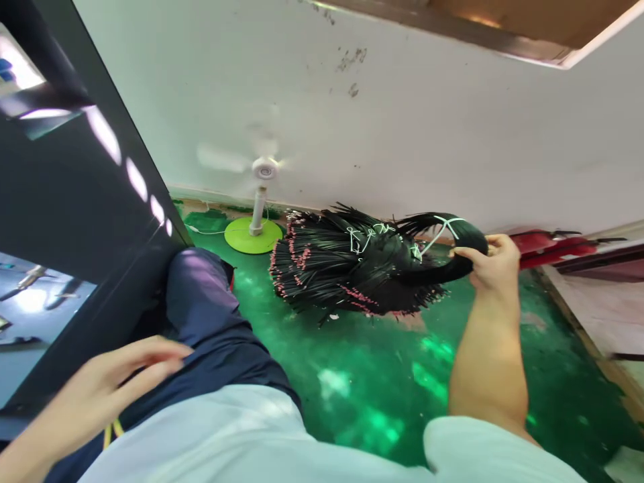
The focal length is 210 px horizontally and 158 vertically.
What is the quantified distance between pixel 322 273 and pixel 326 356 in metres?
0.532

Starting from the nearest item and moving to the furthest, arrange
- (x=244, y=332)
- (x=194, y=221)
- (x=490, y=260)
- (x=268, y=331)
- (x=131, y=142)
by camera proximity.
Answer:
(x=131, y=142) → (x=490, y=260) → (x=244, y=332) → (x=268, y=331) → (x=194, y=221)

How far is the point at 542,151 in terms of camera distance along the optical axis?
3.113 feet

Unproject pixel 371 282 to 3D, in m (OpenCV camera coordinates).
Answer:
(0.146, 0.165, 0.687)

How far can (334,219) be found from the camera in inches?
33.60

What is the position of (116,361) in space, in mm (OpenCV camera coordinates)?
(-186, 146, 164)

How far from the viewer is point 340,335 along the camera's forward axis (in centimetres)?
99.6

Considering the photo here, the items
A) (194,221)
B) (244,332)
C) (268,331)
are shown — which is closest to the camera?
(244,332)

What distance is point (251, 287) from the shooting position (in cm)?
97.2

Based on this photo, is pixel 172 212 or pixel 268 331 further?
pixel 268 331

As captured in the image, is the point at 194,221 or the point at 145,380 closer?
the point at 145,380

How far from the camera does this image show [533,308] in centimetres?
165.5

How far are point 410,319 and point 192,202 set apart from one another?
1432mm

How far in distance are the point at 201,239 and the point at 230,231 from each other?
164 mm

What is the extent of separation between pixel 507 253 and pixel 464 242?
0.055m

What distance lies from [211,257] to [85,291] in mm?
275

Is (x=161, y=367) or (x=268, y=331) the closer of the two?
(x=161, y=367)

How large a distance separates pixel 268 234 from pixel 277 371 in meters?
0.847

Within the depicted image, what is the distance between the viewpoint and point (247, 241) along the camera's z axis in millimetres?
1073

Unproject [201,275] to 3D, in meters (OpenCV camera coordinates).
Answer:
(-0.280, 0.105, 0.454)

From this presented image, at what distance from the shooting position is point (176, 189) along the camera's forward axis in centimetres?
94.4

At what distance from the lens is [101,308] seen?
0.966 ft

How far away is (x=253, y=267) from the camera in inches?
41.43
